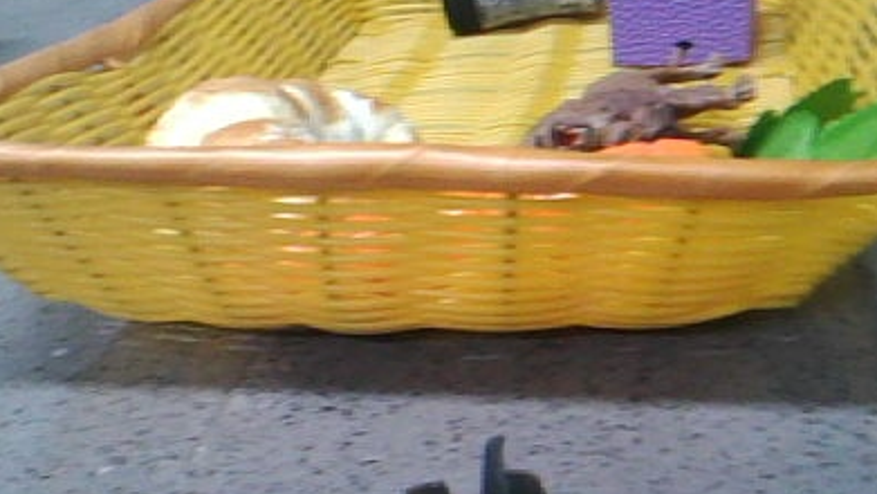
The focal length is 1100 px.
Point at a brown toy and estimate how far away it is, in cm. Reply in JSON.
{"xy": [633, 104], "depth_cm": 36.6}
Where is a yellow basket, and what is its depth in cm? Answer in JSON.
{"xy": [465, 232], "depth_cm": 25.9}
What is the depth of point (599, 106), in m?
0.363
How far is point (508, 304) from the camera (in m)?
0.282
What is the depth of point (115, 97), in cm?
40.3
